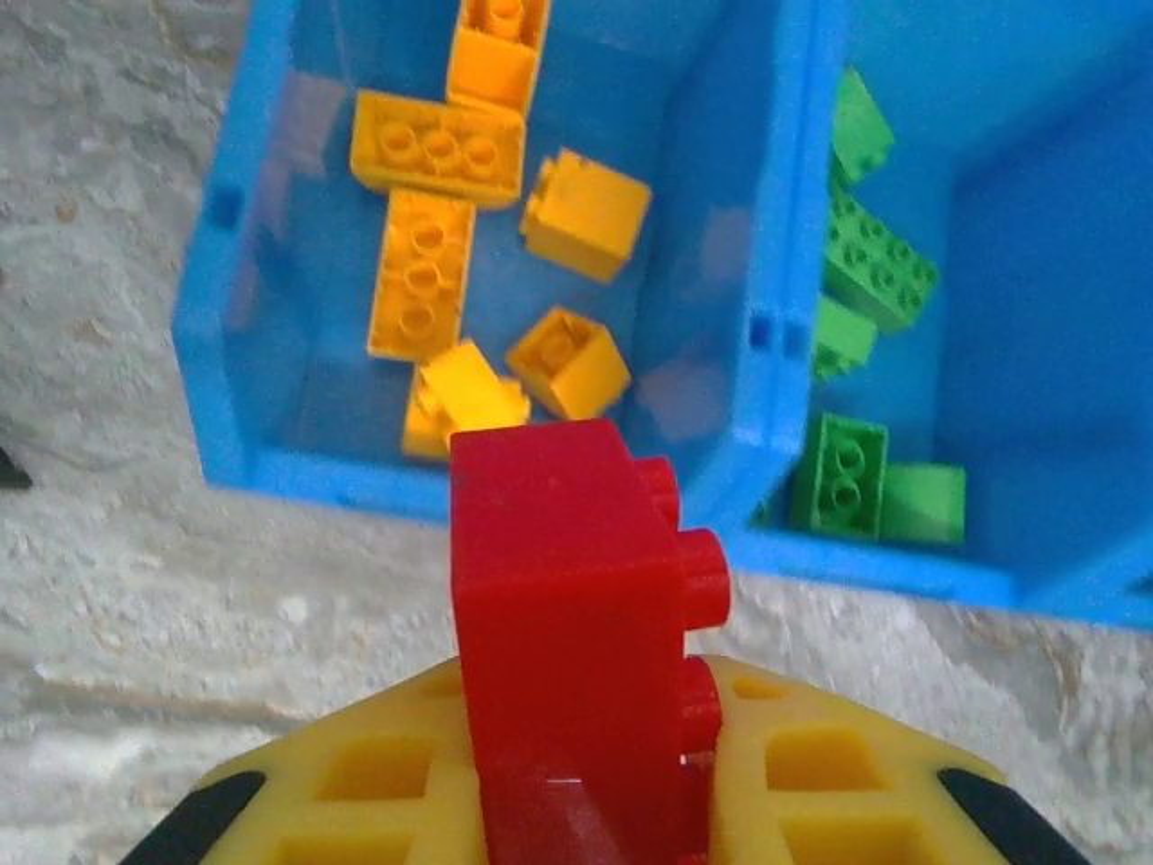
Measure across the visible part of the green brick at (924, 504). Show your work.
Actual size ≈ 3.2 cm
Endpoints: (883, 504), (964, 504)
Apparent size = 964 - 883 = 81 px
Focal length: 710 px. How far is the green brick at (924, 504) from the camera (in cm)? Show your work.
Depth = focal length · actual size / apparent size = 710 · 3.2 / 81 = 28.0 cm
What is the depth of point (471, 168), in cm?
27.4
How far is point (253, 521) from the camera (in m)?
0.27
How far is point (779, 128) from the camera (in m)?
0.21
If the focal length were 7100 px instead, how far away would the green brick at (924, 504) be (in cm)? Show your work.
Depth = focal length · actual size / apparent size = 7100 · 3.2 / 81 = 280.5 cm
